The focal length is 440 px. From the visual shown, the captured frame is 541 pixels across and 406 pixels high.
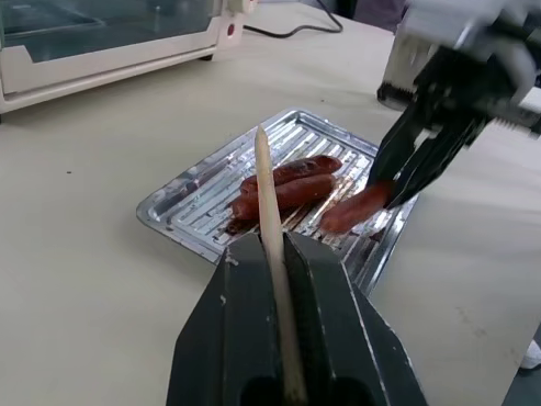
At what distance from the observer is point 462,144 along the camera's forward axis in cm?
27.6

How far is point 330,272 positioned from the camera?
74 mm

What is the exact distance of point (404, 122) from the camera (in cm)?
28.3

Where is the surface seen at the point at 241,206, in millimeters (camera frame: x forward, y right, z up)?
(272, -19, -3)

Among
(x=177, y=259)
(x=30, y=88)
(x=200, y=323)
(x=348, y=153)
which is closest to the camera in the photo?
(x=200, y=323)

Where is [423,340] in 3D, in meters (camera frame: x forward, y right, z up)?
(0.232, 0.081, -0.074)

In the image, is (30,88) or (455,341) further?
(30,88)

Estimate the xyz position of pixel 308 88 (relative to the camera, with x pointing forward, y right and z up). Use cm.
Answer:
(51.9, 4.4, 13.6)

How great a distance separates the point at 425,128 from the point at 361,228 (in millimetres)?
76

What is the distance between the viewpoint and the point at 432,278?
0.891 ft

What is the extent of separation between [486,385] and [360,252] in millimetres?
96

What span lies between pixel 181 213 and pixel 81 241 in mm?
61

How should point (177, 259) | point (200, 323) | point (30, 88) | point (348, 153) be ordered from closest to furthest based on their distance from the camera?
point (200, 323) → point (177, 259) → point (30, 88) → point (348, 153)

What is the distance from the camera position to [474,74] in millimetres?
249

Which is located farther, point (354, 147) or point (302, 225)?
point (354, 147)

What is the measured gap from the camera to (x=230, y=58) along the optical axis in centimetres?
55.2

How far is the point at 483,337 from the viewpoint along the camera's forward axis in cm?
24.5

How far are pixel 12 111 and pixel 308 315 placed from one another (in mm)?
351

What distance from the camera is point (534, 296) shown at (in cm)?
28.6

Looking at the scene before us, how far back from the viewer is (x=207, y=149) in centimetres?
34.5

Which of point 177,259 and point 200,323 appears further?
point 177,259

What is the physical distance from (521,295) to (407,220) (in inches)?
3.35

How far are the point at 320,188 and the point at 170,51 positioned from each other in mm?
241
